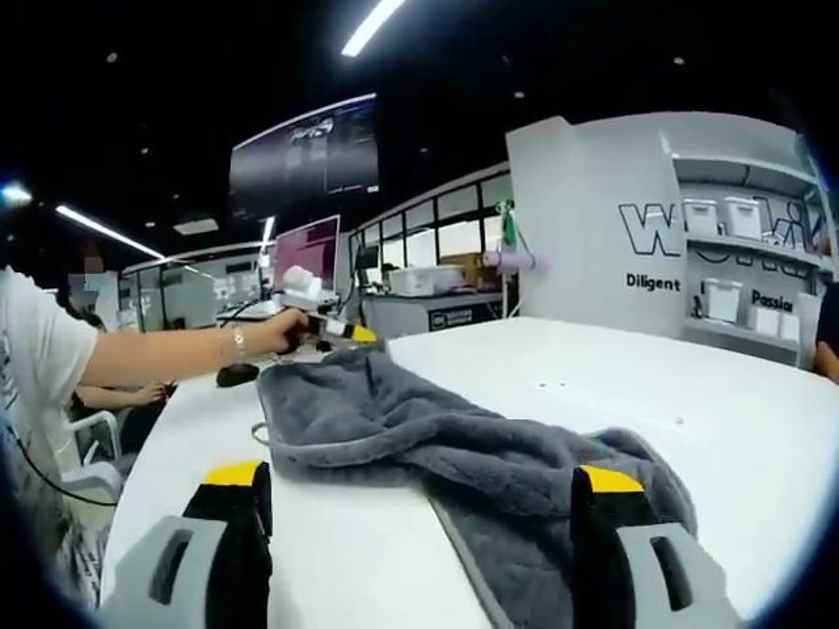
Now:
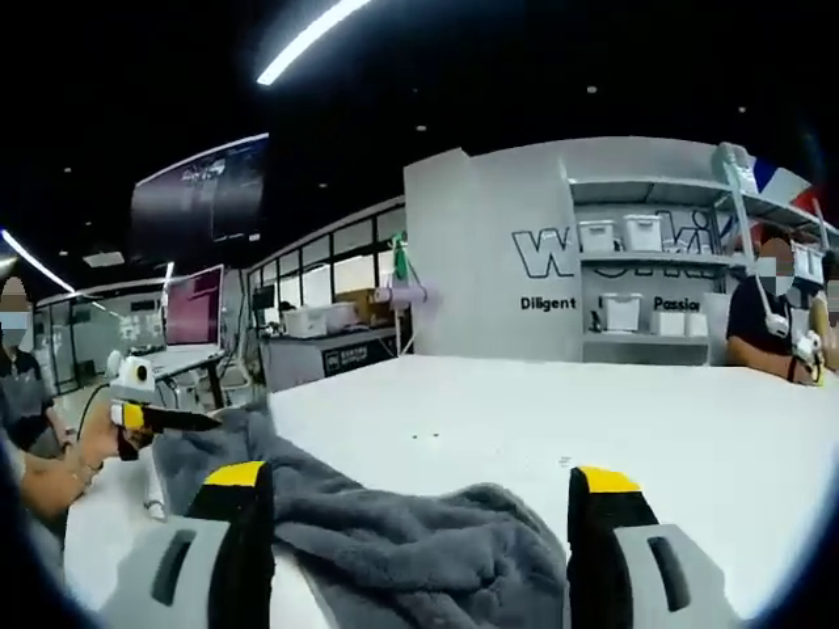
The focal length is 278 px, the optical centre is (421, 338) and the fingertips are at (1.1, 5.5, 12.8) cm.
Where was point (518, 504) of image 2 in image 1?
[647, 449]
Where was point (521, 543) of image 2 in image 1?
[656, 482]
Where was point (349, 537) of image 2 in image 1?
[502, 460]
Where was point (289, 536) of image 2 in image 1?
[428, 460]
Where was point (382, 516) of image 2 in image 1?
[538, 440]
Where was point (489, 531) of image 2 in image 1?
[634, 465]
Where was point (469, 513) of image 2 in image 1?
[608, 450]
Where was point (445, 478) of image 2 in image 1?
[578, 422]
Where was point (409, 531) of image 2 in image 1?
[562, 457]
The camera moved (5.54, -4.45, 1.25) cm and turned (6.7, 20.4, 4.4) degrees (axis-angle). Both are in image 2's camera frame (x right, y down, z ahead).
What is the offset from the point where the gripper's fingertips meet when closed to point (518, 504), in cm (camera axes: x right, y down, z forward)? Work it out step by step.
Match in image 1: (647, 449)
Lens distortion: too large to triangulate
Depth by eye ≈ 22.5 cm
Right of the camera ≈ 9.5 cm
Down from the camera ≈ 16.3 cm
From the fingertips = (right, down, depth) − fingertips = (9.5, 16.3, 22.5) − (1.1, 5.5, 12.8) = (8.4, 10.8, 9.7) cm
Would the fingertips close on that exact spot? no
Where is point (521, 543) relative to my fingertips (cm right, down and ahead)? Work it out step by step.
Match in image 1: (656, 482)
Lens distortion: too large to triangulate
Depth by eye ≈ 16.4 cm
Right of the camera ≈ 7.8 cm
Down from the camera ≈ 16.1 cm
From the fingertips = (right, down, depth) − fingertips = (7.8, 16.1, 16.4) − (1.1, 5.5, 12.8) = (6.7, 10.6, 3.6) cm
Would the fingertips close on that exact spot? no
